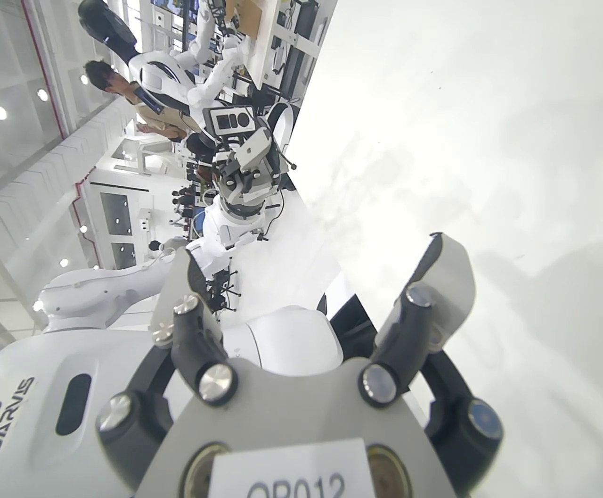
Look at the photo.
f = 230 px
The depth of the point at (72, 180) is 3925 mm.
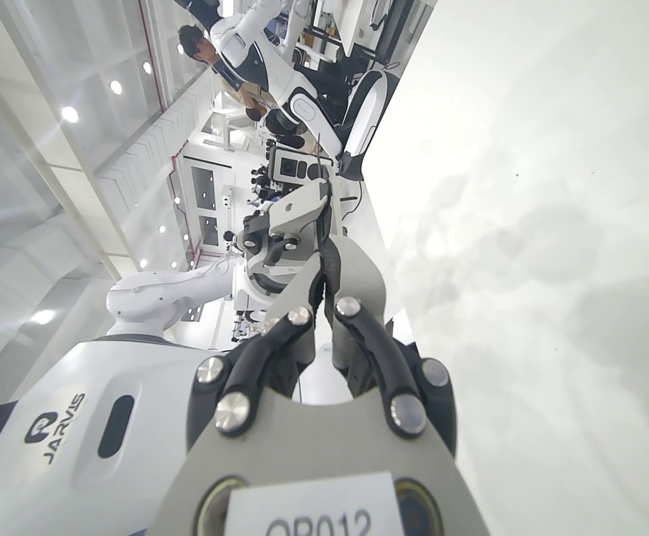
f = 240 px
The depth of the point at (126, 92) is 3784 mm.
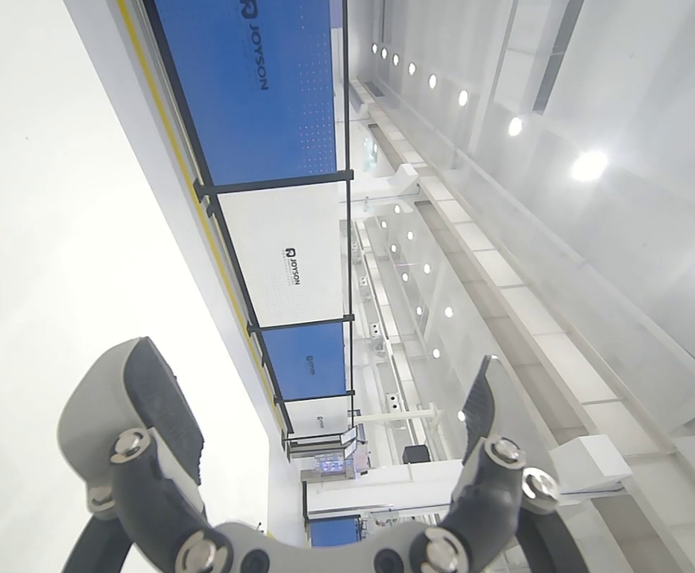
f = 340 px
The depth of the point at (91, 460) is 68 mm.
